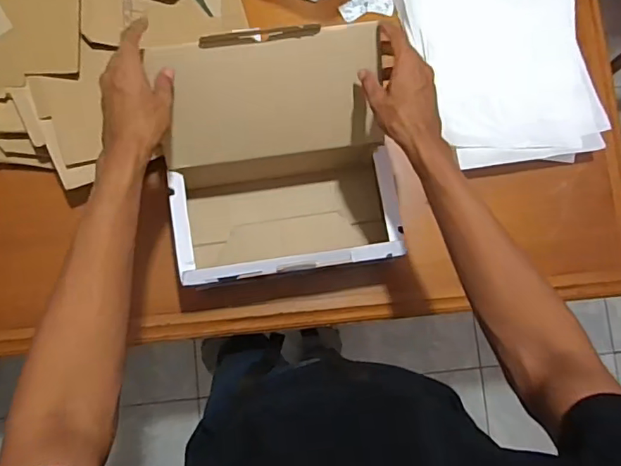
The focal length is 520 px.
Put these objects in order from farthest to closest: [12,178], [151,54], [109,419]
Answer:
[12,178] → [151,54] → [109,419]

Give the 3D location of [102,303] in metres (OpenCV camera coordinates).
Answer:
(-0.165, 0.056, 0.409)

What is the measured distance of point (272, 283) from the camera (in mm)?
742

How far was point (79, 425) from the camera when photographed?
365 millimetres

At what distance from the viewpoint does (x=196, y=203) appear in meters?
0.719

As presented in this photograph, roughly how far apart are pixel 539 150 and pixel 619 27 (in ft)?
4.866

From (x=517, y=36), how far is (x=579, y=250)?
0.343 metres

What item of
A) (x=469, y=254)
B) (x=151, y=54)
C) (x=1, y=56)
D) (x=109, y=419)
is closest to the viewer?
(x=109, y=419)

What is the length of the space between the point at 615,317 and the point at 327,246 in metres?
1.102

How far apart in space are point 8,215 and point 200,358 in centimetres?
78.2

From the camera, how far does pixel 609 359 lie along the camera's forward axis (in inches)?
56.48

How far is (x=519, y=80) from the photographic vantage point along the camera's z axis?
0.797 meters

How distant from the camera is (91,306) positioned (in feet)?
1.320

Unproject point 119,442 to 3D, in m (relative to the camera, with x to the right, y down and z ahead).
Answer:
(-0.495, 0.542, 1.333)

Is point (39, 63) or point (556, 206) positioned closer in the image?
point (39, 63)

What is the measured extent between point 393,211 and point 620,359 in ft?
3.813

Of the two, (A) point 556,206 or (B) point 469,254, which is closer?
(B) point 469,254

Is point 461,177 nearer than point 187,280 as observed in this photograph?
Yes

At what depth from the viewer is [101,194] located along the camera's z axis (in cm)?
45.4

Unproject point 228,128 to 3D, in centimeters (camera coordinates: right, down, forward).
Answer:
(-10.3, -13.1, 64.7)

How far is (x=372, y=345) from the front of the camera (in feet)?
4.616

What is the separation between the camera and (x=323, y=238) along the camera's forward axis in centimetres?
74.4

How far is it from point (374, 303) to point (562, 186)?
0.338 meters
